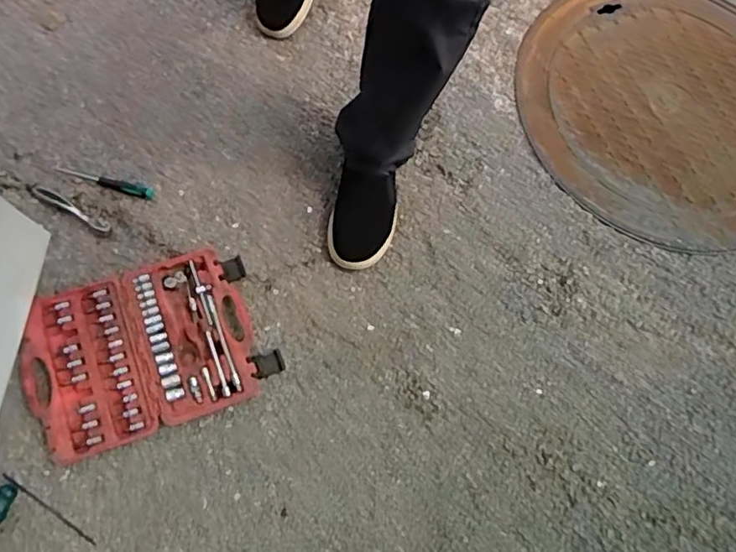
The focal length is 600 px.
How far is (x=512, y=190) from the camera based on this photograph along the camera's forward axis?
1105 mm

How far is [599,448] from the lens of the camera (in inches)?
37.58

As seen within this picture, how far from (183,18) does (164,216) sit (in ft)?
1.41

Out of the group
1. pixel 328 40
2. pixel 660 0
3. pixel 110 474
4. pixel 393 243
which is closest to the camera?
pixel 110 474

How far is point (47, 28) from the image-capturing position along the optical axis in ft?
3.58

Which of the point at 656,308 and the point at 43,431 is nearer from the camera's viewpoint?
the point at 43,431

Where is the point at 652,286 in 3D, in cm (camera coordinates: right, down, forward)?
(49.6, 1.8, 107.3)

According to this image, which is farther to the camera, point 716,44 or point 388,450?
point 716,44

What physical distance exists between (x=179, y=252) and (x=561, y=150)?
73.1cm

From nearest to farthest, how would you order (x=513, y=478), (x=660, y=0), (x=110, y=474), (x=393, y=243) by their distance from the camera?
1. (x=110, y=474)
2. (x=513, y=478)
3. (x=393, y=243)
4. (x=660, y=0)

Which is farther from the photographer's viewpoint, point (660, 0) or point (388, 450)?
point (660, 0)

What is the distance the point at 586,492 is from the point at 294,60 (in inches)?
35.50

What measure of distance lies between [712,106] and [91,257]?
118.9 centimetres

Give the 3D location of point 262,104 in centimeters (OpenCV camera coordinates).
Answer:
(-19.4, -31.5, 109.6)

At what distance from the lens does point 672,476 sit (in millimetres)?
953

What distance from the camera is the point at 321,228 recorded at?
1.02m

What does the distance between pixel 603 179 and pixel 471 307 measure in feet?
1.23

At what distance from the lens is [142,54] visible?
1.10 meters

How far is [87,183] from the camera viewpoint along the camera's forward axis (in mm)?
989

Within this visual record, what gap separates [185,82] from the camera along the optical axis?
1094 millimetres

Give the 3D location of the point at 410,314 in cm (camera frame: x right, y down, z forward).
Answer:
(7.0, 6.3, 99.1)

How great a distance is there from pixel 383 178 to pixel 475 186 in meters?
0.19

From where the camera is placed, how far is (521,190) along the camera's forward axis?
1109 mm
